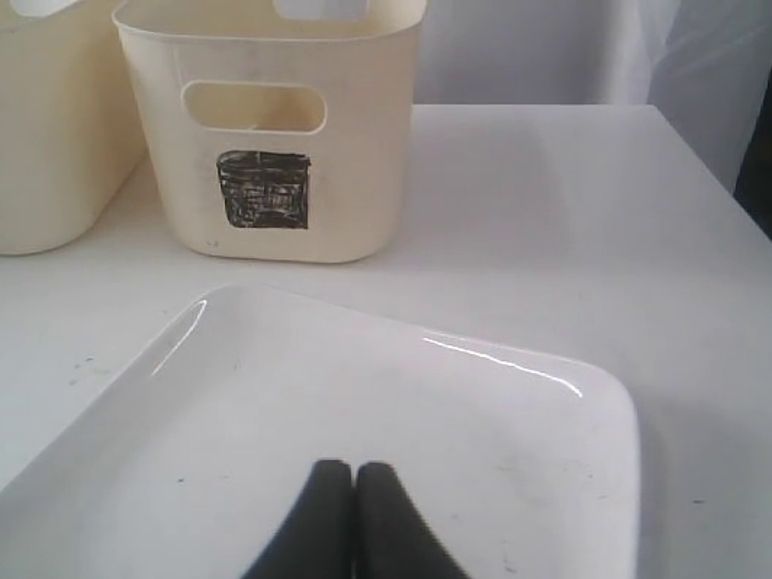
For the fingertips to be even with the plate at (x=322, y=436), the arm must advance 203 millimetres.
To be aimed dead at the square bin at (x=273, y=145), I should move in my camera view up.
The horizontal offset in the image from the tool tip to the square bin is 41 millimetres left.
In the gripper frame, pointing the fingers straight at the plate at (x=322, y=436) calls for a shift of 12 millimetres left and 102 millimetres down.
